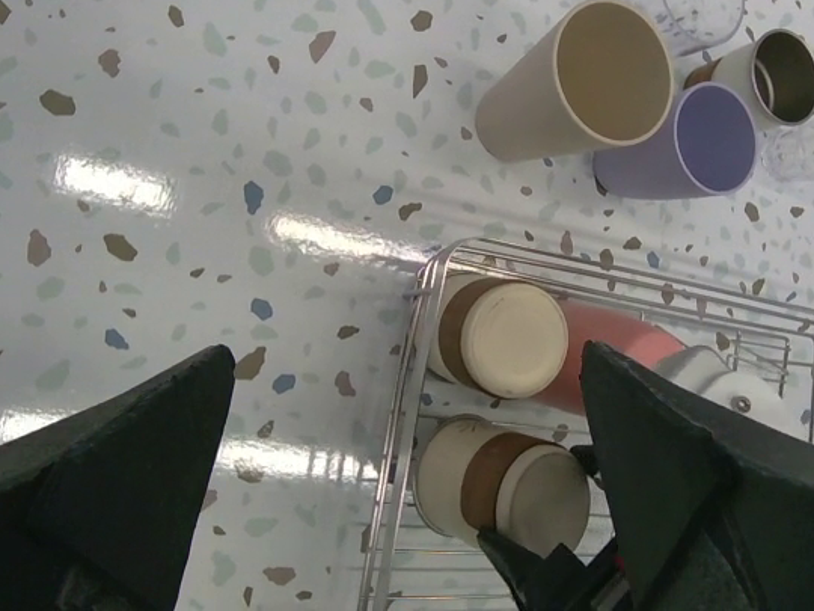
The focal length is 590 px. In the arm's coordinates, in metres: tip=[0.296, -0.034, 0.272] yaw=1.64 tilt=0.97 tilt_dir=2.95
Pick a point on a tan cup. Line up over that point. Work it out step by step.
Tan cup: pixel (483, 475)
Spot straight below the gripper: (283, 317)
Error right in the picture ~ 0.097 m
Error up in the picture ~ -0.083 m
Picture right, in the arm's axes = (cos(yaw), sin(yaw)) = (cos(1.64), sin(1.64)) = (-0.069, 0.998)
Picture up, in the arm's axes = (-sin(yaw), cos(yaw)) = (-0.998, -0.069)
Move = error right * picture right + error up * picture up = 0.097 * (-0.069, 0.998) + (-0.083) * (-0.998, -0.069) = (0.076, 0.103) m
Goal = tip + move = (0.296, -0.034) + (0.076, 0.103) = (0.372, 0.069) m
Length of the move = sqrt(0.076**2 + 0.103**2) = 0.128 m
Already lined up (within 0.02 m)? 0.128 >= 0.02, so no
